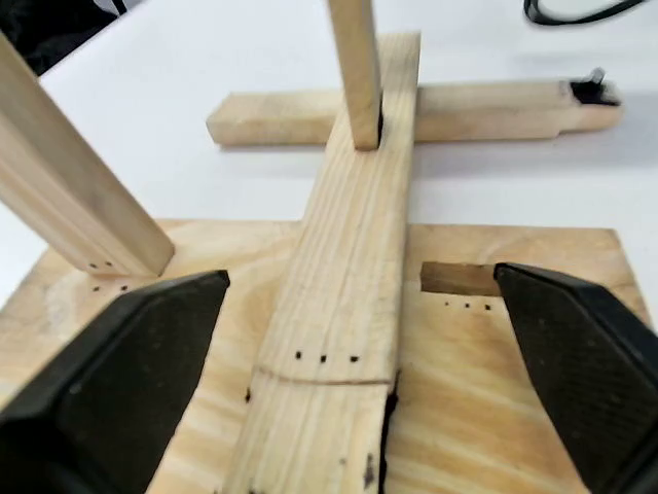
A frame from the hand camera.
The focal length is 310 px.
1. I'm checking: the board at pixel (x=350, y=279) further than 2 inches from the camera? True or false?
true
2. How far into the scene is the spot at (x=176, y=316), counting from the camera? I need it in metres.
The spot at (x=176, y=316) is at a depth of 0.072 metres.
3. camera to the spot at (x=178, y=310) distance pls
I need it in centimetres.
The depth of the spot at (x=178, y=310) is 7.2 centimetres.
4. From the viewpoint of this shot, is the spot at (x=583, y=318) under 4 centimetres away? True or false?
false
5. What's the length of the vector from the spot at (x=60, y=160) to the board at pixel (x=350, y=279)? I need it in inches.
The distance from the spot at (x=60, y=160) to the board at pixel (x=350, y=279) is 3.9 inches.
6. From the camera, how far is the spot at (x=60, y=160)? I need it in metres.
From the viewpoint of this photo, the spot at (x=60, y=160) is 0.098 metres away.
